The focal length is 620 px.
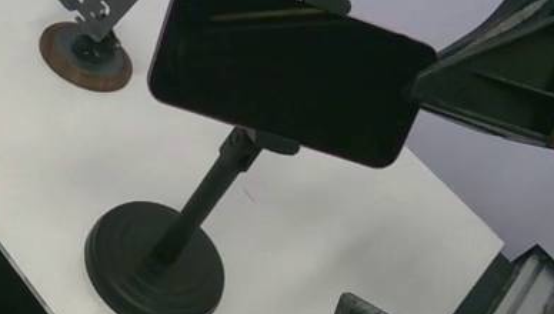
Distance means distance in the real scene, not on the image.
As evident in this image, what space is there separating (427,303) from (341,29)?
380 millimetres

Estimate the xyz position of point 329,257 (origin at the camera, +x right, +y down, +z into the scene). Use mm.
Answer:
(47, 95, 595)

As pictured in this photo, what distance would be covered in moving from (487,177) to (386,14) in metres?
0.24

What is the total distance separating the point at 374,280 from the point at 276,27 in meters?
0.35

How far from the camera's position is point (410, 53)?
35.0 cm

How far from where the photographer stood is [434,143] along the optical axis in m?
0.85

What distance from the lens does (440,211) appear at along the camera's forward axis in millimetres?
768

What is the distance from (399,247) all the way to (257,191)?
0.17 m

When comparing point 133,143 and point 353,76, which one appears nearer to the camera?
point 353,76

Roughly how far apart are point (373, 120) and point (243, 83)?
0.245 ft

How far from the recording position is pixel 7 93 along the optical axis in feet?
1.66

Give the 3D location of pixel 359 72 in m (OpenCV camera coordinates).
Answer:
(0.041, -0.043, 0.343)

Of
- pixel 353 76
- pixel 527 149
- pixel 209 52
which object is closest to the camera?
pixel 209 52

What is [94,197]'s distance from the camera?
483mm

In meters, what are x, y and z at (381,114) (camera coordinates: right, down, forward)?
(0.054, -0.022, 0.352)

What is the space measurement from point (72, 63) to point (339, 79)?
1.038 ft

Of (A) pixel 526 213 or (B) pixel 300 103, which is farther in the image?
(A) pixel 526 213

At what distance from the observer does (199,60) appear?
31.8 cm

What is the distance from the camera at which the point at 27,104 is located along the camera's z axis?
0.51 meters

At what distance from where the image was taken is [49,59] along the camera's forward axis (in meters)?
0.56

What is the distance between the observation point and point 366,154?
354 mm

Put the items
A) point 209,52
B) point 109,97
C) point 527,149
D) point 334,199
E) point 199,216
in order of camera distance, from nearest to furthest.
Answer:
1. point 209,52
2. point 199,216
3. point 109,97
4. point 334,199
5. point 527,149

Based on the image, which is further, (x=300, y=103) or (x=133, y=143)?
(x=133, y=143)
